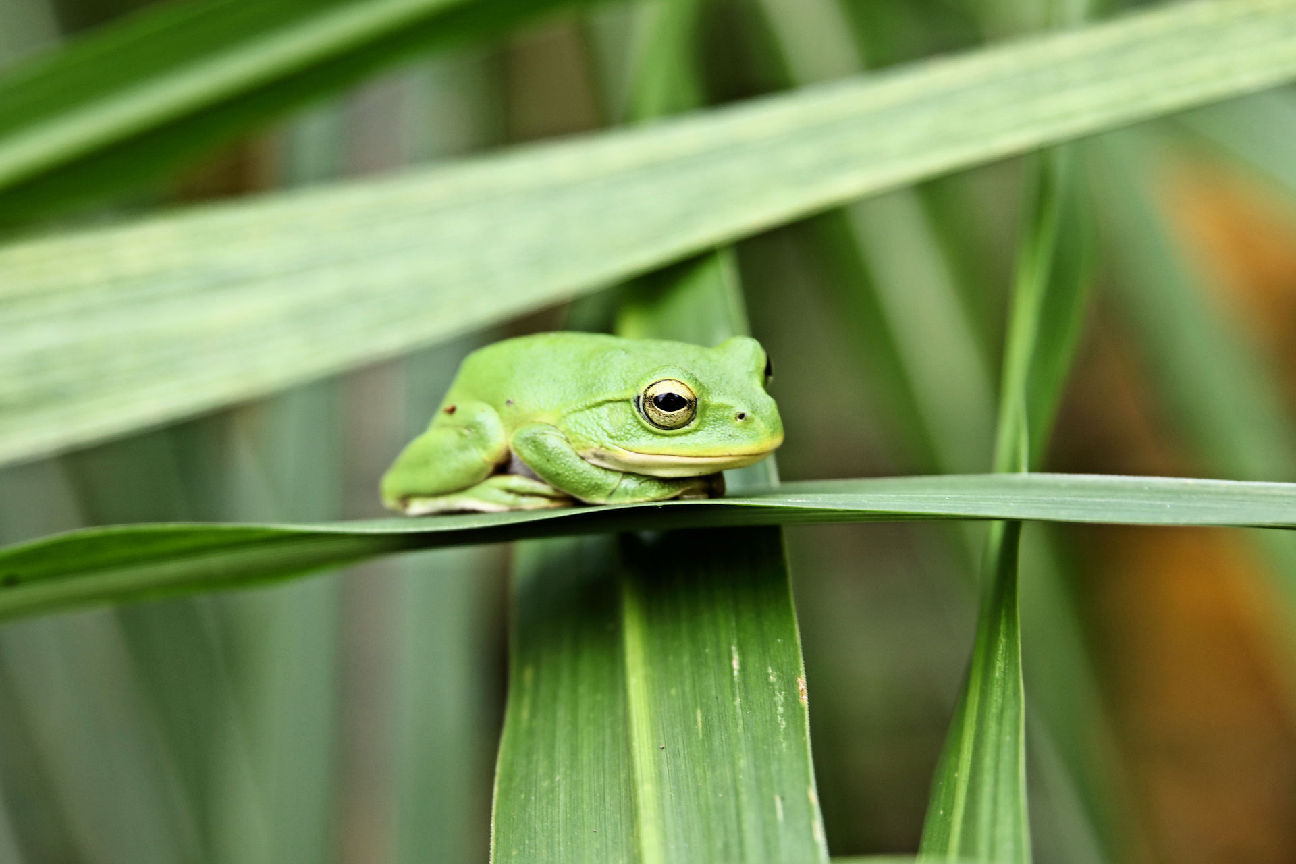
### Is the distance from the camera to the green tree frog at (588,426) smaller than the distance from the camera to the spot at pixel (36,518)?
yes

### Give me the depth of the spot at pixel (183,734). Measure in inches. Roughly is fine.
around 5 in

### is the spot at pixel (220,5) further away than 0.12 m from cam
no

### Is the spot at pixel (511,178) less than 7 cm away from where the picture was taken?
no

